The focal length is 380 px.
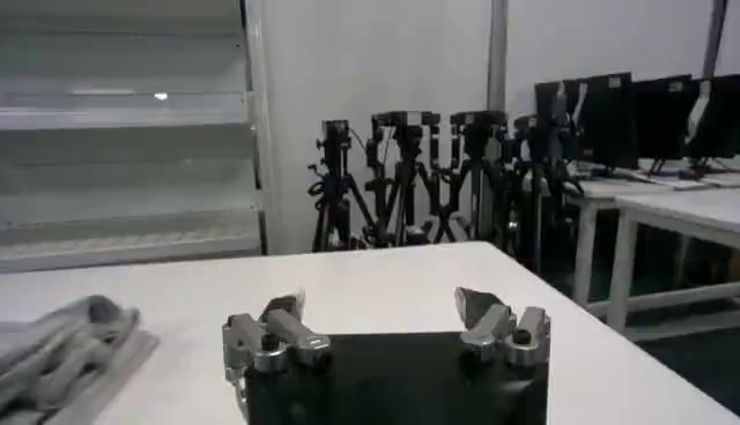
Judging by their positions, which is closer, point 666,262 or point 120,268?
point 120,268

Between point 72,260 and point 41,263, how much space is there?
7.4 centimetres

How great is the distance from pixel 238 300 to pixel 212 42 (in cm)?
115.8

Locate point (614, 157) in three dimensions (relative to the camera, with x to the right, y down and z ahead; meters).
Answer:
(0.927, -0.240, 1.468)

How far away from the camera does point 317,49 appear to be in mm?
1601

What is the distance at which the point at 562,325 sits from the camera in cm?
47.9

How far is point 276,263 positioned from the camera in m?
0.726

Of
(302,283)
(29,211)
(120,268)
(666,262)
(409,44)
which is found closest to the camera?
(302,283)

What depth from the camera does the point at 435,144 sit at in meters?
1.474

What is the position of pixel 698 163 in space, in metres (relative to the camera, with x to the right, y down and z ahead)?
(1.544, -0.269, 1.803)

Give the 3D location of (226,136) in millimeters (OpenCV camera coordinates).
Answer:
(-545, -304, 1400)

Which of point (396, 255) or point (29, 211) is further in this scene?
point (29, 211)

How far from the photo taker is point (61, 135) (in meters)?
1.287

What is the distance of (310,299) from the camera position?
573mm

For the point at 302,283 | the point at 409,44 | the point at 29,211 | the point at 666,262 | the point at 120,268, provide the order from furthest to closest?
the point at 666,262, the point at 409,44, the point at 29,211, the point at 120,268, the point at 302,283

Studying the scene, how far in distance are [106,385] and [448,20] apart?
5.966 feet

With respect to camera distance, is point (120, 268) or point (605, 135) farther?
point (605, 135)

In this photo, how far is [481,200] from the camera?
1408 mm

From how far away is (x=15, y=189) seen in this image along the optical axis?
128.9 centimetres

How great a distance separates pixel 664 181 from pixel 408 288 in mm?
1404

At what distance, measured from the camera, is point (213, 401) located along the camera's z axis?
0.361 m

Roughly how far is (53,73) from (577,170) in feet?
6.876

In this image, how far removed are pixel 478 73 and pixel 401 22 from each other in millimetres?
430
